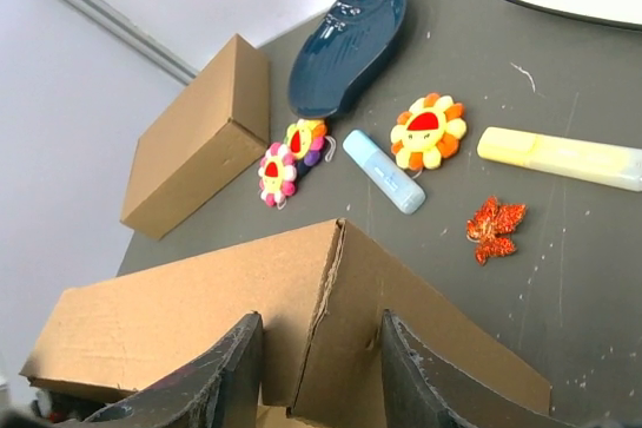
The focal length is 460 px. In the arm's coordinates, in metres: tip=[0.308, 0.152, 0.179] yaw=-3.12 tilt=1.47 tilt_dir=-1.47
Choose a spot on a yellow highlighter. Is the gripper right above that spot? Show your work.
Yellow highlighter: pixel (621, 168)
Spot straight below the gripper: (325, 323)
Error right in the image ≈ 0.090 m
Error up in the image ≈ 0.119 m
Image right, in the arm's axes = (cos(yaw), sin(yaw)) = (cos(-3.12), sin(-3.12)) = (-1.000, -0.022)
Image up, in the arm's axes = (-sin(yaw), cos(yaw)) = (0.022, -1.000)
Move = error right × image right + error up × image up = 0.090 × (-1.000, -0.022) + 0.119 × (0.022, -1.000) = (-0.087, -0.121) m
Goal = tip + move = (0.308, 0.152) + (-0.087, -0.121) = (0.221, 0.031) m
Length of the move = √((-0.087)² + (-0.121)²) = 0.149 m
Lined up (within 0.02 m)? 0.149 ≥ 0.02, so no
